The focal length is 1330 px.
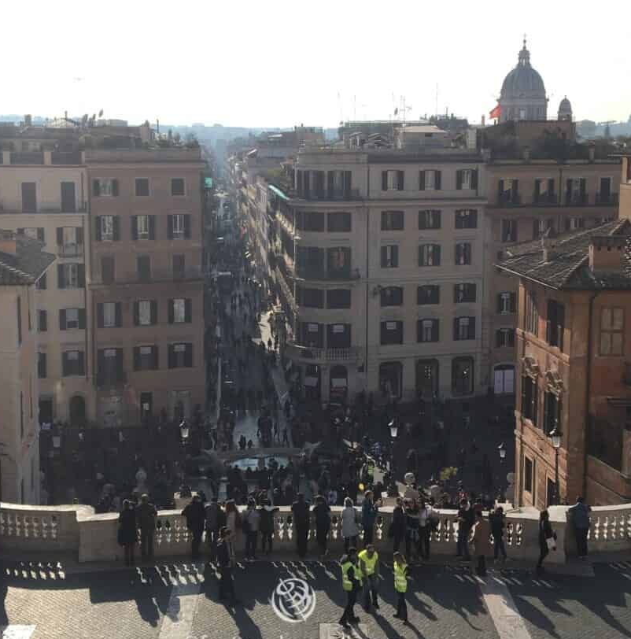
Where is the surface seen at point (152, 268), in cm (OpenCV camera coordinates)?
(-883, -274, 7210)

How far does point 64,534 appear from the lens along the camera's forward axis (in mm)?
26571

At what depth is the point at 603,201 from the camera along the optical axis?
79.7 metres

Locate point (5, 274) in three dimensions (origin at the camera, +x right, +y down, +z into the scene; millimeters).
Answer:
(-8837, -1291, 37993)

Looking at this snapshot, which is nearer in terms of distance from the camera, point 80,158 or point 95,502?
point 95,502

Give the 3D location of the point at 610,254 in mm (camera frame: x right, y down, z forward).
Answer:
(8940, -1965, 40645)

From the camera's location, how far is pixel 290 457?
55.1 metres

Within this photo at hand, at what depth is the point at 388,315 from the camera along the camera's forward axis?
76.7 meters

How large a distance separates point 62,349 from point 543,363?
109 feet

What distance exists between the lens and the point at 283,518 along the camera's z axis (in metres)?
26.9

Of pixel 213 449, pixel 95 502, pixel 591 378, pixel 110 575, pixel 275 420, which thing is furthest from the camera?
pixel 275 420

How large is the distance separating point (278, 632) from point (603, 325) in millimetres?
20424

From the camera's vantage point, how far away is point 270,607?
2387 centimetres

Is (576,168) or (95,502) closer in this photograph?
(95,502)

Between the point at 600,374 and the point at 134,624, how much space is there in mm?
21143

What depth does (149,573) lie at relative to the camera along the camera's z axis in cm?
2563

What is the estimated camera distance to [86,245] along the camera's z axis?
231 ft

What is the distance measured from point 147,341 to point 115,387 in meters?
3.08

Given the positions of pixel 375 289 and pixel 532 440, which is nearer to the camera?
pixel 532 440

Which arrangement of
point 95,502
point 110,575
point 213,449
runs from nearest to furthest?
1. point 110,575
2. point 95,502
3. point 213,449

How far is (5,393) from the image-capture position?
38.4 m

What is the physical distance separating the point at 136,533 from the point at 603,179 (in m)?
59.0

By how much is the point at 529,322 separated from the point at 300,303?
3243 cm
